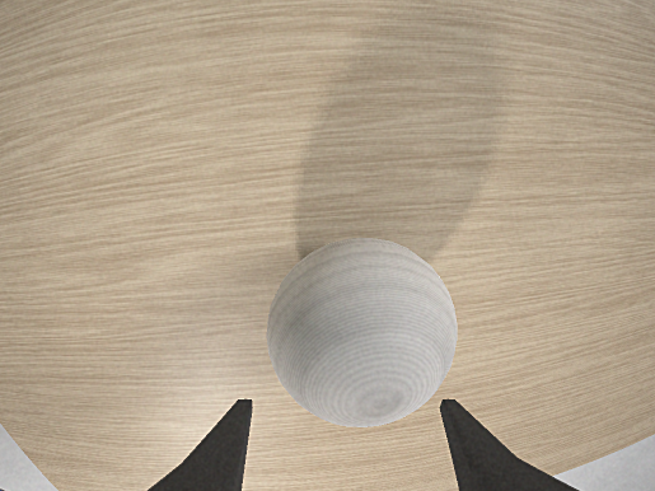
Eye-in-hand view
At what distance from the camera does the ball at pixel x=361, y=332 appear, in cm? 9.3 centimeters
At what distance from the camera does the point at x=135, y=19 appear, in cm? 9.6 centimeters
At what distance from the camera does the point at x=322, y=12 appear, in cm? 10.3 centimeters
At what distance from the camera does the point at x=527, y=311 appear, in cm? 16.3 centimeters
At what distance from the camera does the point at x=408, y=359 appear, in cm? 9.4 centimeters
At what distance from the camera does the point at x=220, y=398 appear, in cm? 17.0 centimeters
